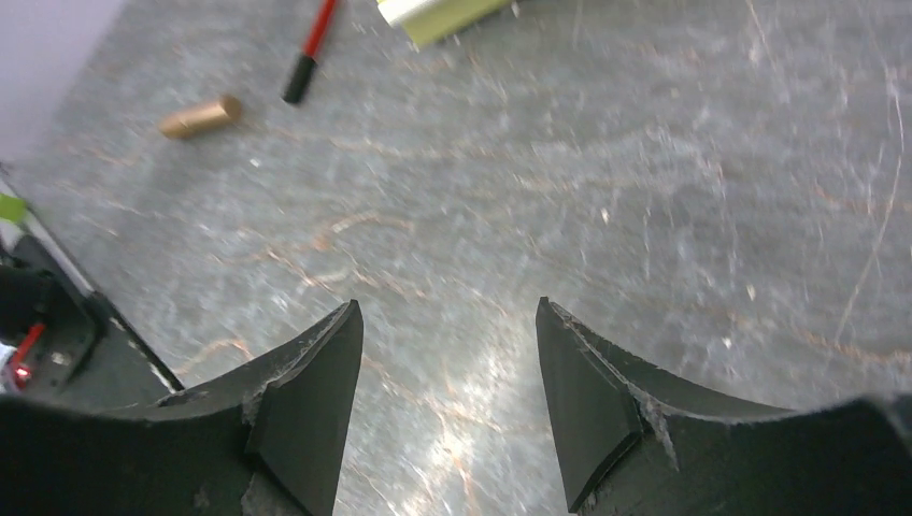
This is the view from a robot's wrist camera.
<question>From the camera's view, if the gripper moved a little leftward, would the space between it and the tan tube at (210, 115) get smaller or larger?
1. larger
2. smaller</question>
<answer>2</answer>
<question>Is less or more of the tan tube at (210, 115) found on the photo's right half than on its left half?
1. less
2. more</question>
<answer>1</answer>
